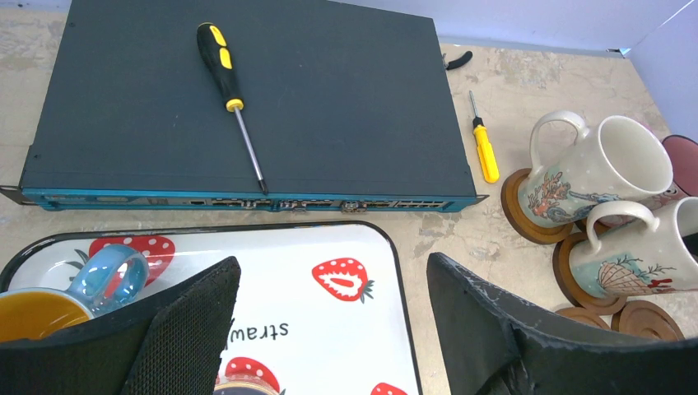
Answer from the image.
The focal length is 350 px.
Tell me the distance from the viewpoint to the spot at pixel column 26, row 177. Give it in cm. That's 29.6 centimetres.
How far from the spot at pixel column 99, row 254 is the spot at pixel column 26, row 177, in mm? That's roughly 132 millimetres.
